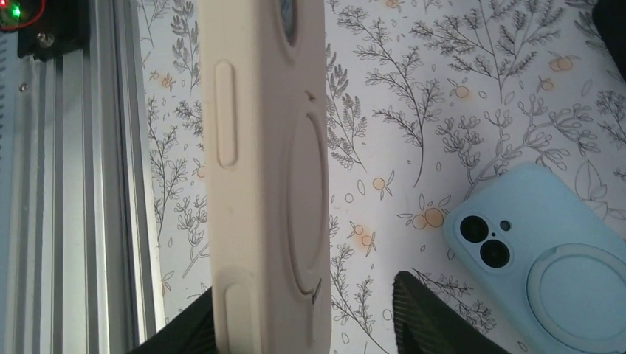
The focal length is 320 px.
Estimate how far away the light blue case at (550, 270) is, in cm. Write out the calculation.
Physical size ≈ 7.7 cm
Edges: (503, 310), (606, 226)
Size in pixels = sqrt((606 - 503)^2 + (310 - 226)^2) = 133 px
Depth = focal length * physical size / size in pixels = 320 * 7.7 / 133 = 18.5 cm
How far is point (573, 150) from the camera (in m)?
0.20
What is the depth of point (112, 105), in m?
0.28
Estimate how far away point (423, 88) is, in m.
0.23
